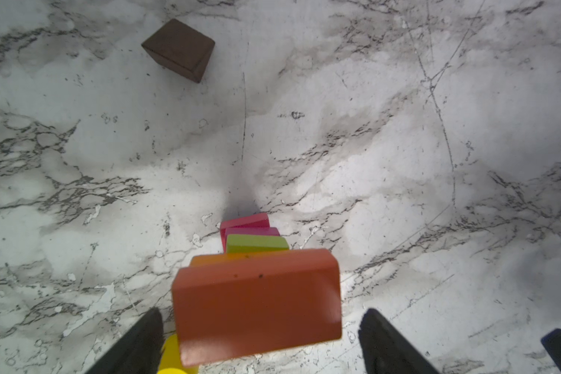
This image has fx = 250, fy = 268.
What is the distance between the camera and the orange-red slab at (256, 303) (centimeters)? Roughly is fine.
9 cm
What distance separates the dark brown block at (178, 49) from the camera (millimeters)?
141 mm
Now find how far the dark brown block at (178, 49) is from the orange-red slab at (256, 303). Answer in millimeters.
131 mm
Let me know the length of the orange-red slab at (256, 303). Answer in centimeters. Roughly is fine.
6 cm
